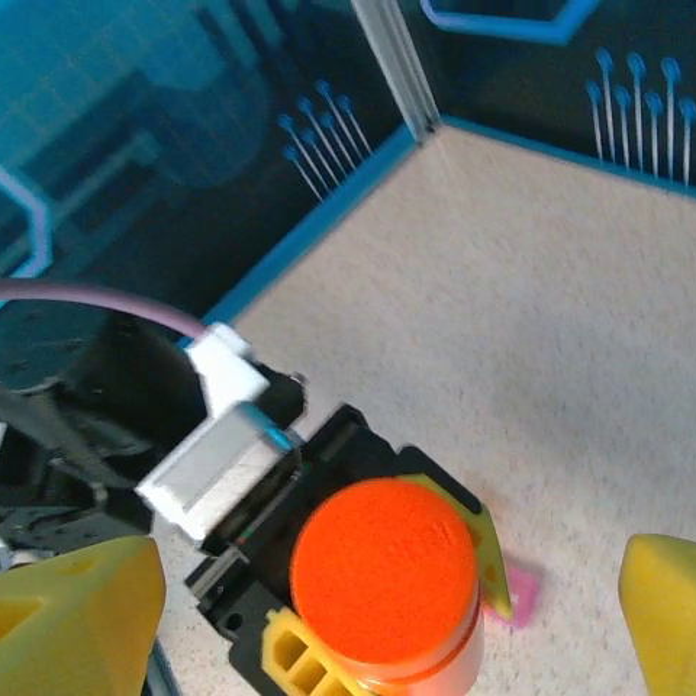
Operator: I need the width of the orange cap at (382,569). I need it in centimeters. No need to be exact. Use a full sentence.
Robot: The orange cap at (382,569) measures 5 cm across.
